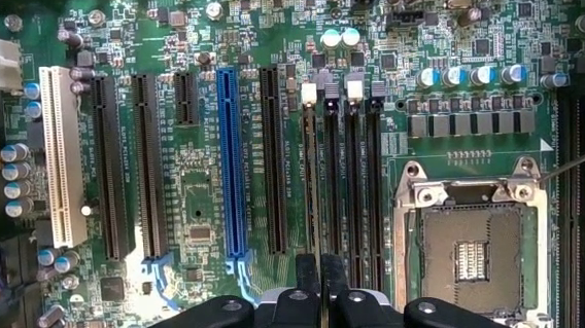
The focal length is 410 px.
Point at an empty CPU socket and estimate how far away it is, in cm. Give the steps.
Position in the image: (470, 257)
Opposite edges: (423, 259), (520, 259)
Size in pixels = 520 - 423 = 97 px
Actual size ≈ 4.9 cm
Distance = focal length × actual size / size in pixels = 410 × 4.9 / 97 = 20.7 cm
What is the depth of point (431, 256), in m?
0.202
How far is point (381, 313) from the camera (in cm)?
10.2
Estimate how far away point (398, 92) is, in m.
0.199
